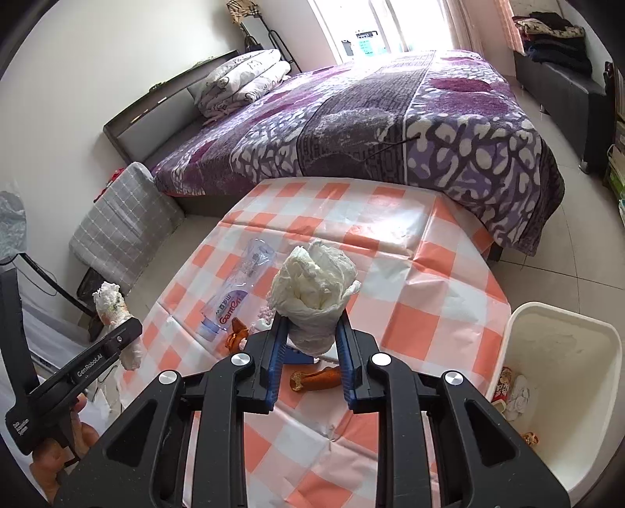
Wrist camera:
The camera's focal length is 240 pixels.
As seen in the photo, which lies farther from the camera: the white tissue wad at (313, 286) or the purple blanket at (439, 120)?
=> the purple blanket
